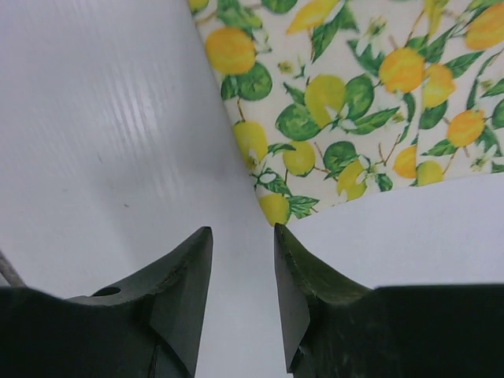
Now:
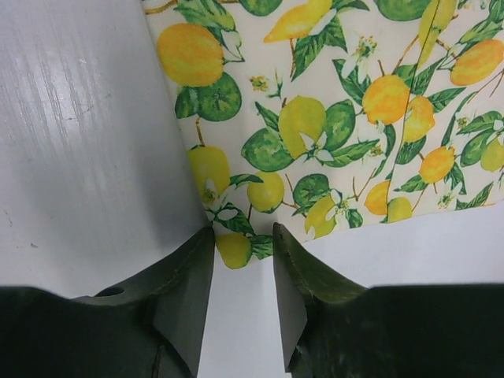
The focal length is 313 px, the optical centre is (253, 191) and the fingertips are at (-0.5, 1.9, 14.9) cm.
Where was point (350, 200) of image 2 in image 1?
[378, 165]
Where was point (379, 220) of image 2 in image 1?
[409, 184]
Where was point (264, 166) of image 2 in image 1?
[296, 136]
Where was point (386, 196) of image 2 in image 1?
[414, 160]
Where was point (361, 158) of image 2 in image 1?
[383, 125]
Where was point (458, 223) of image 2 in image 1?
[496, 186]
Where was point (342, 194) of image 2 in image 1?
[370, 160]
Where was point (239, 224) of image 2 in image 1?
[277, 186]
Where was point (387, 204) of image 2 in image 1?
[415, 168]
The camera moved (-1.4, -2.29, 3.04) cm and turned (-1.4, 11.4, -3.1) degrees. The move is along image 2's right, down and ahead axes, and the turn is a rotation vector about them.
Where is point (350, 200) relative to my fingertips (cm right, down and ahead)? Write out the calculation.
In image 1: (378, 165)
Lens distortion: small
Corrected for the turn = (378, 165) rotated by (1.4, -11.4, 3.1) degrees = (312, 164)
Parallax in x = 312 - 350 = -38 px
Pixels from centre = 312 - 253 = 59 px
Depth = (focal length · move right - pixels from centre · move ahead) / parallax = (313 · (-1.4) - 59 · 3.04) / (-38) = (-438.2 - 179.36) / (-38) = -617.56 / (-38) = 16.3 cm
Right of the camera = (x - centre x) · depth / focal length = (350 - 253) · 16.3 / 313 = 5.1 cm
Down from the camera = (y - centre y) · depth / focal length = (200 - 191) · 16.3 / 313 = 0.5 cm
Offset = (right, down, depth) - fingertips = (5.1, 0.5, 16.3) - (-0.5, 1.9, 14.9) = (5.6, -1.4, 1.4) cm
Is that point where the fingertips would close? no
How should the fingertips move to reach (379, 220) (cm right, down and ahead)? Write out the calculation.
In image 1: (409, 184)
Lens distortion: small
Corrected for the turn = (409, 184) rotated by (1.4, -11.4, 3.1) degrees = (338, 183)
Parallax in x = 338 - 379 = -41 px
Pixels from centre = 338 - 253 = 85 px
Depth = (focal length · move right - pixels from centre · move ahead) / parallax = (313 · (-1.4) - 85 · 3.04) / (-41) = (-438.2 - 258.4) / (-41) = -696.6 / (-41) = 17.0 cm
Right of the camera = (x - centre x) · depth / focal length = (379 - 253) · 17.0 / 313 = 6.8 cm
Down from the camera = (y - centre y) · depth / focal length = (220 - 191) · 17.0 / 313 = 1.6 cm
Offset = (right, down, depth) - fingertips = (6.8, 1.6, 17.0) - (-0.5, 1.9, 14.9) = (7.3, -0.3, 2.1) cm
Is that point where the fingertips would close? no
